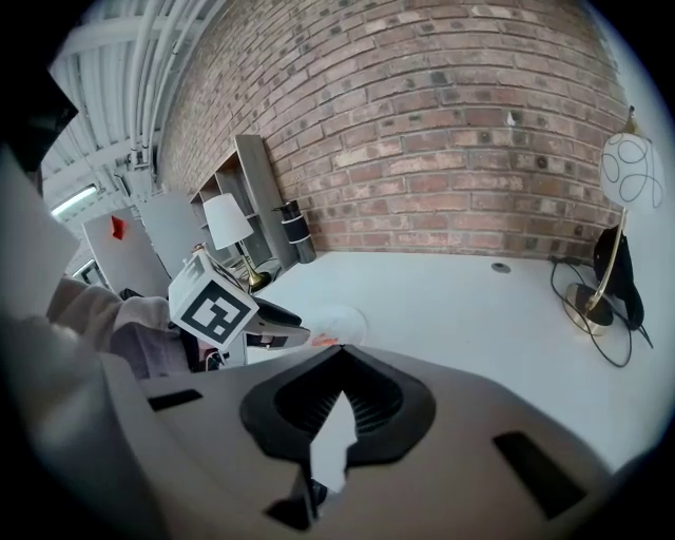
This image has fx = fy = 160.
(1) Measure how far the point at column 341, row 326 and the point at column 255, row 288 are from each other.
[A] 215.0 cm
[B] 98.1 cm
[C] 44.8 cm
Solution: [C] 44.8 cm
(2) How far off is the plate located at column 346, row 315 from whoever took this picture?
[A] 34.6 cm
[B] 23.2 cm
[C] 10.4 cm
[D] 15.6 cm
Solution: [A] 34.6 cm
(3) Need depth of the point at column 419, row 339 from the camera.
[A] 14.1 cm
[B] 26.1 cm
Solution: [B] 26.1 cm
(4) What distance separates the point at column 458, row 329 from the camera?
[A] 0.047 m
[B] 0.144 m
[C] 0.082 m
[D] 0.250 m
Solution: [D] 0.250 m
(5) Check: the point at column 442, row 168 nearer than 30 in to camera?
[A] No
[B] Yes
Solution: [B] Yes
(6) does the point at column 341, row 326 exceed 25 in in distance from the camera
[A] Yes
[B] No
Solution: [B] No
